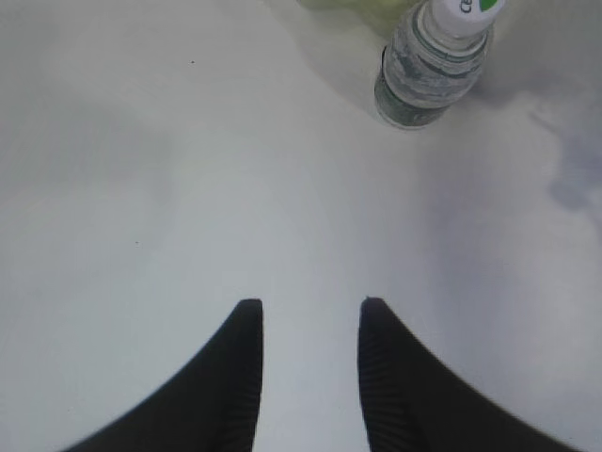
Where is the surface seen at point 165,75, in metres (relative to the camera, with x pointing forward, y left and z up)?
(0.405, 0.119, 0.117)

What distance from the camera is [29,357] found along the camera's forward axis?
0.409m

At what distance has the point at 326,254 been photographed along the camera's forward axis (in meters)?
0.389

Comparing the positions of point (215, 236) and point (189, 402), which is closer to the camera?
point (189, 402)

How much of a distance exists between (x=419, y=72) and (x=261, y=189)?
6.86 inches

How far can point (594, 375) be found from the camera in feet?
1.214

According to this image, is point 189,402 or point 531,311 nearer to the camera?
point 189,402

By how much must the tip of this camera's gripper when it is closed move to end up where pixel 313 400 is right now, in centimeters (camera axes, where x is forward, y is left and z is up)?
(26.7, -0.8, -12.3)

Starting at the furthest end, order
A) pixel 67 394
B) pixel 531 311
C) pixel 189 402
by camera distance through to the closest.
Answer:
pixel 67 394, pixel 531 311, pixel 189 402

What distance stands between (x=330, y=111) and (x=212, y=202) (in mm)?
128

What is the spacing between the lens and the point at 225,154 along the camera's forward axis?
1.308 feet

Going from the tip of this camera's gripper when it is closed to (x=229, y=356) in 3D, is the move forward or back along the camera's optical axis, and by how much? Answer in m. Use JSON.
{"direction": "back", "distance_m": 0.032}

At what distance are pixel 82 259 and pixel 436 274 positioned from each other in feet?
0.998

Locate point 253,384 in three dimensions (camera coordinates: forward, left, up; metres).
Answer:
(0.104, 0.011, -0.039)

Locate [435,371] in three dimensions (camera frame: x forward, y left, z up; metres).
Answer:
(0.083, -0.024, -0.029)

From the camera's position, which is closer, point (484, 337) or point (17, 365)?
point (484, 337)

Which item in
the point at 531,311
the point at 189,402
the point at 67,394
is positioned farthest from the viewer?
the point at 67,394

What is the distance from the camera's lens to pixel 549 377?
373 mm

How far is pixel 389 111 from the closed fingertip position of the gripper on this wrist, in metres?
0.265

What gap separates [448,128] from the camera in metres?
0.384

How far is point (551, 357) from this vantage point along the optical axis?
373mm

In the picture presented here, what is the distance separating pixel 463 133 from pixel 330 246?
0.144 metres

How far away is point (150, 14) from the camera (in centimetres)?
40.7

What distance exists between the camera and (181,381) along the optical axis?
0.263ft

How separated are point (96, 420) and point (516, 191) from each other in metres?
0.403

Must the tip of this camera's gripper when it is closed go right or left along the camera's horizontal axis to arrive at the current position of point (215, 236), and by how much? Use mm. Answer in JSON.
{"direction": "left", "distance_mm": 76}

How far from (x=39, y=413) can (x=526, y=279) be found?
16.90 inches
